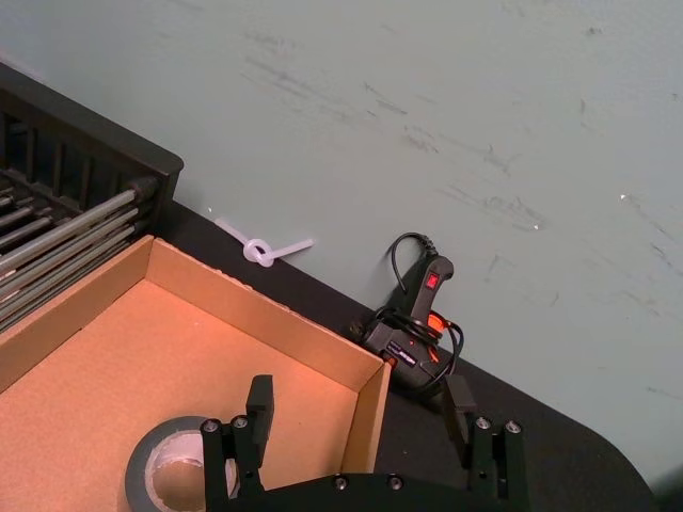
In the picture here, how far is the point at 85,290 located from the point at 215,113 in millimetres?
193

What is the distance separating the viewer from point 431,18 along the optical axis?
290 millimetres

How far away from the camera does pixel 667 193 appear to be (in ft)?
0.987

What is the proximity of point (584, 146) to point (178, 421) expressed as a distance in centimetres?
32.2

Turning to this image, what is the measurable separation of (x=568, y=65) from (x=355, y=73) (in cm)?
14.8

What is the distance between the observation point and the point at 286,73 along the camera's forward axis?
0.333 meters

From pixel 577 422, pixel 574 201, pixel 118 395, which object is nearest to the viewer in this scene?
pixel 118 395

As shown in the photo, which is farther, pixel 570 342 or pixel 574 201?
pixel 570 342

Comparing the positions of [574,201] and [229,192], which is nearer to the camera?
[574,201]

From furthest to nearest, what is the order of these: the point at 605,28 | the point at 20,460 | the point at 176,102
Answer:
1. the point at 176,102
2. the point at 605,28
3. the point at 20,460

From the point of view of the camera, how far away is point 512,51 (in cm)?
28.5

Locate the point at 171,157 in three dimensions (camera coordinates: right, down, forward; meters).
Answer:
(-0.125, -0.076, 0.303)

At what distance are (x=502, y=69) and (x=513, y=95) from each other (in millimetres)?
20

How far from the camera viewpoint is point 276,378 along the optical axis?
0.302 m

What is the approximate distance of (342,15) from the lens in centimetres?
30.4

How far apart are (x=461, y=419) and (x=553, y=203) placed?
0.231m

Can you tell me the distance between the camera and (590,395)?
0.396 metres

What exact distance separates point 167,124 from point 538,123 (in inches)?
12.42

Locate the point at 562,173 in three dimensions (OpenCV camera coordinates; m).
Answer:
(0.164, -0.067, 0.313)

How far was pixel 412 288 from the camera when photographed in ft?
1.149

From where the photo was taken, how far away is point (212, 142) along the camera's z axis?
0.379 m

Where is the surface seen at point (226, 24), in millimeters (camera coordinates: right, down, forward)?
(-93, -189, 329)

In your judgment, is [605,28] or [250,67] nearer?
[605,28]
